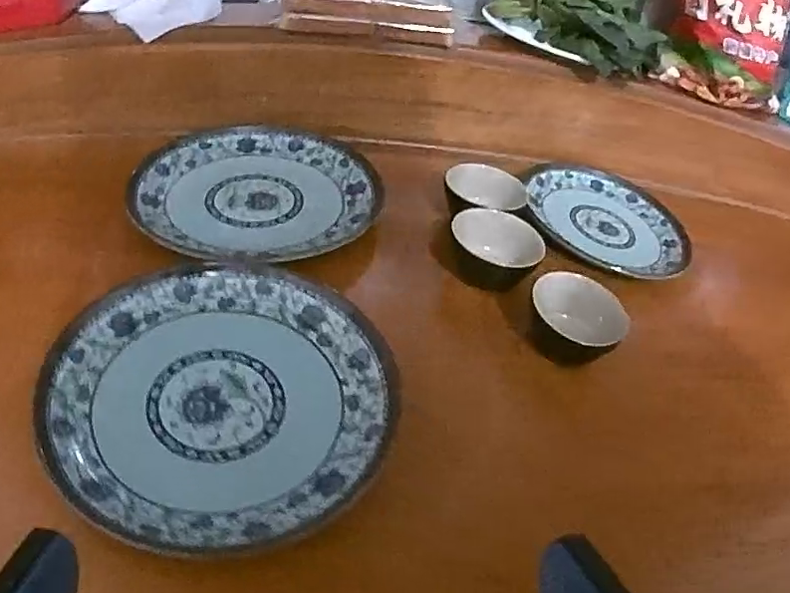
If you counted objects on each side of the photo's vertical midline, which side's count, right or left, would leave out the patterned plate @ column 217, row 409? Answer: Right.
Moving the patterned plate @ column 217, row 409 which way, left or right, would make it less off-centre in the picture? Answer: Right.
